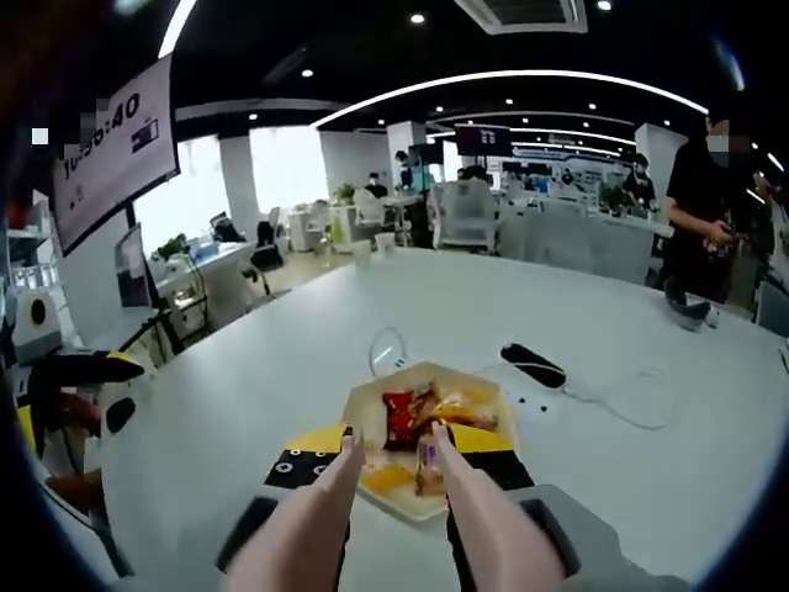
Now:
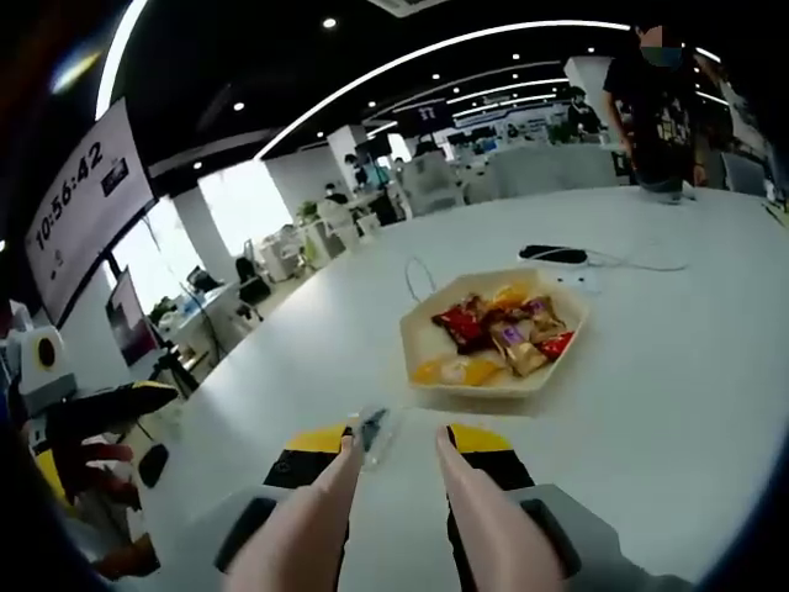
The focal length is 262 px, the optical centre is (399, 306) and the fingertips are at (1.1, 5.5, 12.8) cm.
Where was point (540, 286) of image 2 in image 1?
[495, 405]
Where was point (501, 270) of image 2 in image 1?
[465, 372]
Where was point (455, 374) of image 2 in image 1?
[368, 471]
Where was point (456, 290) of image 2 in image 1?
[417, 375]
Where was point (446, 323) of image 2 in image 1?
[390, 409]
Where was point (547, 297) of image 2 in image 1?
[494, 423]
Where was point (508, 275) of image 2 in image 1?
[469, 380]
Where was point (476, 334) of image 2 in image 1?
[405, 439]
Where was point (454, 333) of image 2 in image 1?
[391, 424]
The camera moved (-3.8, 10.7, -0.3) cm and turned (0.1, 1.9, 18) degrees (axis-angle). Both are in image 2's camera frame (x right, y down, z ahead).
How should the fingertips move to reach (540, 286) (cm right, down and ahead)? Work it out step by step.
In image 1: (495, 405)
Lens distortion: too large to triangulate
Estimated depth ≈ 29.7 cm
Right of the camera ≈ 17.9 cm
Down from the camera ≈ -2.5 cm
From the fingertips = (right, down, depth) - fingertips = (17.9, -2.5, 29.7) - (1.1, 5.5, 12.8) = (16.8, -8.0, 16.9) cm
Between the fingers? no
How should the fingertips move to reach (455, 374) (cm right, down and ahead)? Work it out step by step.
In image 1: (368, 471)
Lens distortion: too large to triangulate
Estimated depth ≈ 22.4 cm
Right of the camera ≈ 5.0 cm
Down from the camera ≈ 6.1 cm
From the fingertips = (right, down, depth) - fingertips = (5.0, 6.1, 22.4) - (1.1, 5.5, 12.8) = (3.9, 0.6, 9.6) cm
Between the fingers? no
